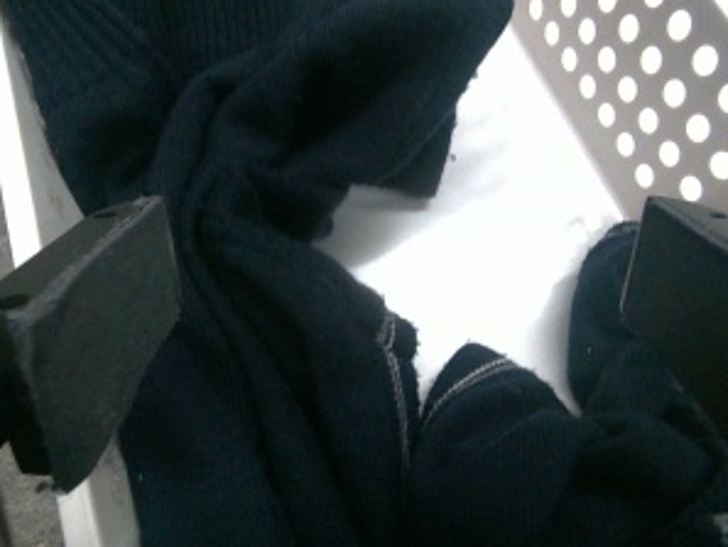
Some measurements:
depth reading for the surface at <268, 38> (cm): 18
depth reading for the surface at <542, 464> (cm): 13
depth reading for the surface at <60, 155> (cm): 16
depth reading for the surface at <471, 459> (cm): 13
